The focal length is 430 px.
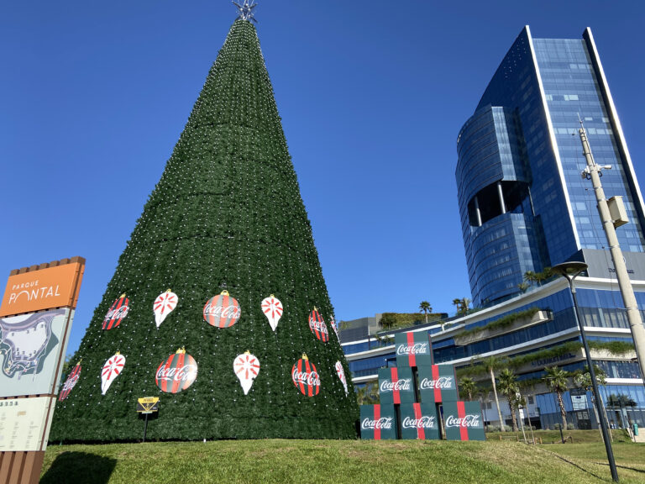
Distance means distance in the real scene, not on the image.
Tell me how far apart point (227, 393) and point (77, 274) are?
10242 mm

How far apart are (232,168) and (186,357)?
39.2 ft

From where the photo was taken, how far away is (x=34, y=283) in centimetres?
1101

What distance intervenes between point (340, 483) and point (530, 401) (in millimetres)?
77391

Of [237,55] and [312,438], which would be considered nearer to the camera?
[312,438]

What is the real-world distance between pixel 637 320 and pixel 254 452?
14.2m

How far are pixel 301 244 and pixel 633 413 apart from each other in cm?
6951

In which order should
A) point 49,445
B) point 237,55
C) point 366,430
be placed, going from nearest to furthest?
point 49,445 < point 366,430 < point 237,55

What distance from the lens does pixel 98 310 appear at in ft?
75.1

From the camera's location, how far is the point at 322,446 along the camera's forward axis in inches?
642

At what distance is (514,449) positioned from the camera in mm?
18188

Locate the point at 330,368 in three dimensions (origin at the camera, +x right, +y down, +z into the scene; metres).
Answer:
(0.43, 6.75, 22.92)

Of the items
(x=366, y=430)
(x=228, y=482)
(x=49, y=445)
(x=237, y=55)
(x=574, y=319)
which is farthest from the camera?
(x=574, y=319)

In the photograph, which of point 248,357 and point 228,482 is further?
point 248,357

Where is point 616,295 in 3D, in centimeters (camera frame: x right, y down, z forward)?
(5042, 916, 7375)

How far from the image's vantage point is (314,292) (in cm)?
2478

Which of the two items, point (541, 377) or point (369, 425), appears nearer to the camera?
point (369, 425)

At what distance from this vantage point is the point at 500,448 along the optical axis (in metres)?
17.9

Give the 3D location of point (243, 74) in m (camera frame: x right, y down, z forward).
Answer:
(-5.92, -12.50, 32.03)

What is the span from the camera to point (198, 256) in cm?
2248

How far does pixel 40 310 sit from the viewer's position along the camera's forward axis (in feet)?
34.8

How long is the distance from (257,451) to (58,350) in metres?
8.24

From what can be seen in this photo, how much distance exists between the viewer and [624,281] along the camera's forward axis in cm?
1577
